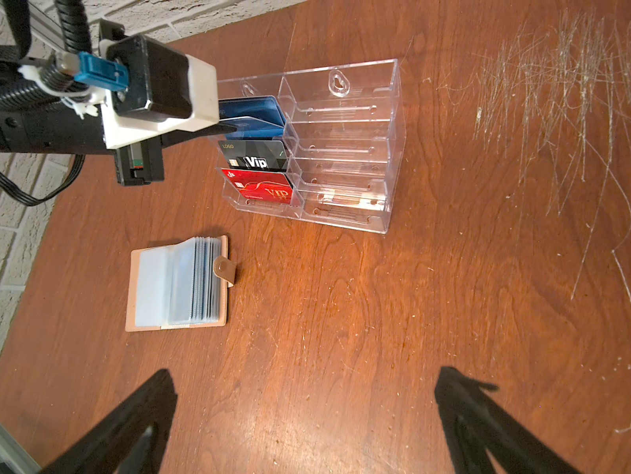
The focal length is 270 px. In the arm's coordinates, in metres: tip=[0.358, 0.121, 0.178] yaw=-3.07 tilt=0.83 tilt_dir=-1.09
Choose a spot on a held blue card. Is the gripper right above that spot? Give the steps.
Held blue card: at (259, 129)
Going straight down, the gripper lands at: (382, 342)
Error right in the image ≈ -0.089 m
Error up in the image ≈ 0.180 m
Image right, in the arm's axes = (cos(yaw), sin(yaw)) = (cos(-3.07), sin(-3.07)) = (-0.997, -0.072)
Image up, in the arm's axes = (-sin(yaw), cos(yaw)) = (0.072, -0.997)
Move = error right · image right + error up · image up = -0.089 · (-0.997, -0.072) + 0.180 · (0.072, -0.997) = (0.102, -0.173) m
New position = tip + move = (0.358, 0.121) + (0.102, -0.173) = (0.460, -0.052) m
Distance to move = √(0.102² + (-0.173)²) = 0.201 m
Lined up (within 0.02 m)? 0.201 ≥ 0.02, so no
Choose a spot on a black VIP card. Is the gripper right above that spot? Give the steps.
Black VIP card: at (255, 158)
Going straight down, the gripper lands at: (382, 342)
Error right in the image ≈ -0.107 m
Error up in the image ≈ 0.167 m
Image right, in the arm's axes = (cos(yaw), sin(yaw)) = (cos(-3.07), sin(-3.07)) = (-0.997, -0.072)
Image up, in the arm's axes = (-sin(yaw), cos(yaw)) = (0.072, -0.997)
Move = error right · image right + error up · image up = -0.107 · (-0.997, -0.072) + 0.167 · (0.072, -0.997) = (0.119, -0.159) m
New position = tip + move = (0.358, 0.121) + (0.119, -0.159) = (0.477, -0.038) m
Distance to move = √(0.119² + (-0.159)²) = 0.199 m
Lined up (within 0.02 m)? 0.199 ≥ 0.02, so no
